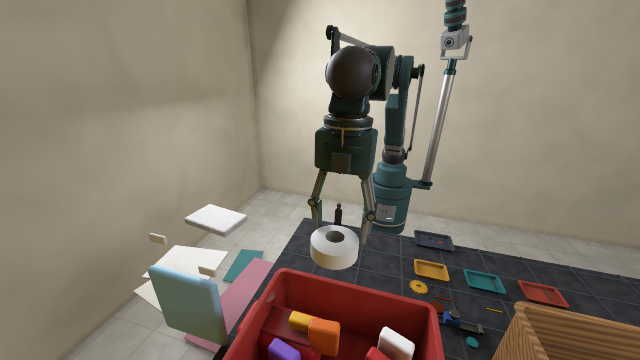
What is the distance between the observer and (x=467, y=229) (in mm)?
2698

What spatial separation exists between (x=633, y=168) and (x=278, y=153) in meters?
3.594

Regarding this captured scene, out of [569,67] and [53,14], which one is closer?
[53,14]

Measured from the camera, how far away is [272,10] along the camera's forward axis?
254.6 centimetres

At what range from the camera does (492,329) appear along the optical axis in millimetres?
882

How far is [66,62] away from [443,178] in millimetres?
3156

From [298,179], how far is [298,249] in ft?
6.724

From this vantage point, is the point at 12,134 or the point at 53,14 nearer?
the point at 12,134

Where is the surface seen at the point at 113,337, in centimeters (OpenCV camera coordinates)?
(-131.7, 100.5, 152.8)

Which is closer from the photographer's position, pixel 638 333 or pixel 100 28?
pixel 638 333

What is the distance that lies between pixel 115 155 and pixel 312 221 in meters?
1.333

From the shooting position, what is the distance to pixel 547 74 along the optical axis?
83.60 inches

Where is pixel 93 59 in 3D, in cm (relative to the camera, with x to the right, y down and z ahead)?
(-128.5, -68.3, 135.8)

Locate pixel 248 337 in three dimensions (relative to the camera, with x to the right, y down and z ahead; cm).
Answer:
(-19.6, 43.1, 65.6)

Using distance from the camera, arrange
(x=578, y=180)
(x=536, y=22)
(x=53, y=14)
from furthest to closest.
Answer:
1. (x=578, y=180)
2. (x=536, y=22)
3. (x=53, y=14)

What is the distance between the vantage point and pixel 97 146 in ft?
4.708

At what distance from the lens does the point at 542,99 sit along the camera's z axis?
2.201 m

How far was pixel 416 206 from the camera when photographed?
2943 mm

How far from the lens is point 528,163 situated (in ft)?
7.972

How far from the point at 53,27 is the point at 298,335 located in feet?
5.941

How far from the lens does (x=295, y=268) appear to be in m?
1.139

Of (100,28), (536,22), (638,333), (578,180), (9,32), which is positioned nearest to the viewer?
(638,333)

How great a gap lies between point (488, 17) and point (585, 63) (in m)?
0.892
